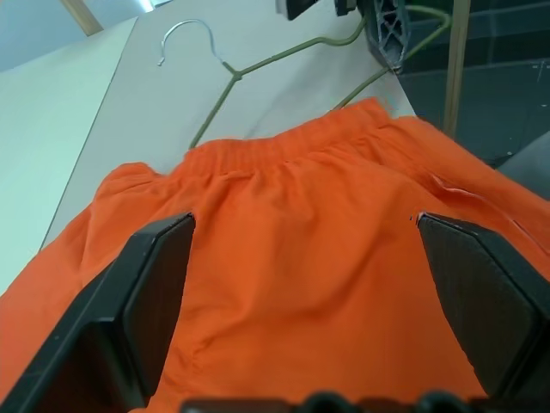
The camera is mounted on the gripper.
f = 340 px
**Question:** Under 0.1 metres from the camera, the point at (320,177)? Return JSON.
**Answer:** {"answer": false}

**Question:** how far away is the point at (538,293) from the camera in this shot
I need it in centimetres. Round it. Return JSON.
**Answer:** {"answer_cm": 6}

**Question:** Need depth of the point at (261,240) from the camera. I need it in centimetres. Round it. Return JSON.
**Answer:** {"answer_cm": 21}

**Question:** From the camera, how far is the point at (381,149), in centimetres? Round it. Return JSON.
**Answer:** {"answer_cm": 23}

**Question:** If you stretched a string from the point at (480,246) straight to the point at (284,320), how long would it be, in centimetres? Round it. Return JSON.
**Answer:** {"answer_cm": 13}

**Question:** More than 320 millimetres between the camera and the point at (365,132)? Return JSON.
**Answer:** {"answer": false}

